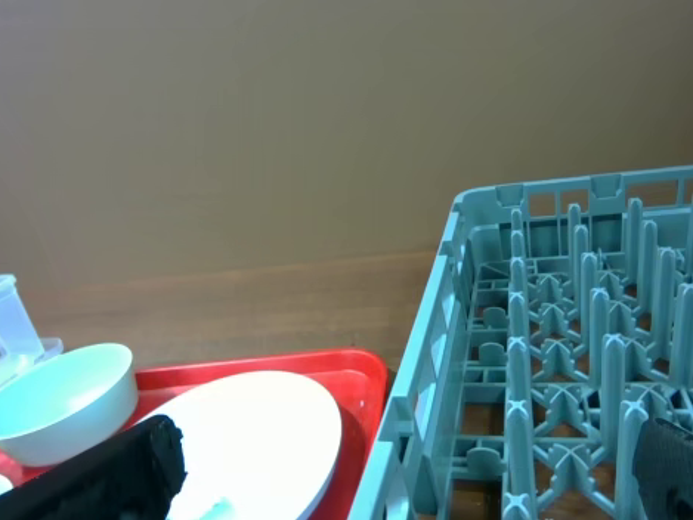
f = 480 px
[INFO] lateral correction for the red tray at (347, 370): Left.
